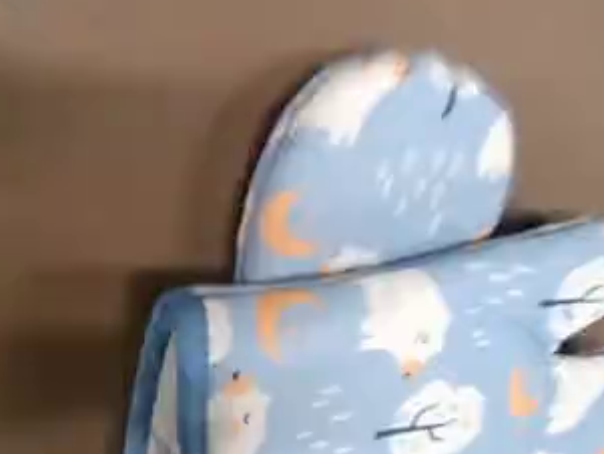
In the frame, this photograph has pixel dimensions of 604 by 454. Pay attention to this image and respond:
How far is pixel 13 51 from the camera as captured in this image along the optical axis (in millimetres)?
221

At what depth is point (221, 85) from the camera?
257mm

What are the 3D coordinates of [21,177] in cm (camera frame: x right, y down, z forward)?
(-8.6, -1.5, 23.2)

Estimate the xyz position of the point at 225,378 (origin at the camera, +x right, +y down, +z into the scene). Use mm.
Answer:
(-24, 47, 237)

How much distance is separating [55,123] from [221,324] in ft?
0.26

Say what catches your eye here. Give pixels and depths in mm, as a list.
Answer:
- oven mitt (394, 416): 278 mm

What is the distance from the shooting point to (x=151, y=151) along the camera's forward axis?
251mm

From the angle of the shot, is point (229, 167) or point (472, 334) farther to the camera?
point (472, 334)

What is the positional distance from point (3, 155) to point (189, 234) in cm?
6.8

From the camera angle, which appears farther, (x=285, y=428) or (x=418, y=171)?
(x=418, y=171)

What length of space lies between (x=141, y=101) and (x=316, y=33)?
0.07 meters

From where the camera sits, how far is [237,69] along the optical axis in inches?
10.16

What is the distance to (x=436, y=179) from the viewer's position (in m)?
0.28

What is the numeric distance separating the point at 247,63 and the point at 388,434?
0.14m

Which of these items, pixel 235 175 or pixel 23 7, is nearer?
pixel 23 7

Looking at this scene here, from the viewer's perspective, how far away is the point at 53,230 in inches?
9.50

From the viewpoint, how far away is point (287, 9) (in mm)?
261

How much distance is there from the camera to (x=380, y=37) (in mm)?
281
